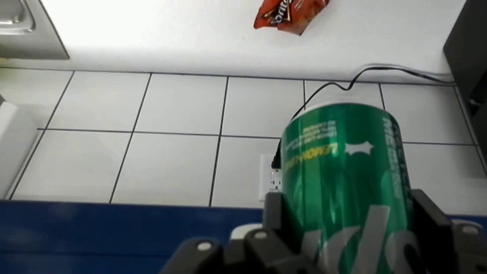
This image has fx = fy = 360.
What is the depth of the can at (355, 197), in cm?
14.6
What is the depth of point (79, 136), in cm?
81.9
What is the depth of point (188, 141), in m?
0.824
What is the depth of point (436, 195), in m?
0.770
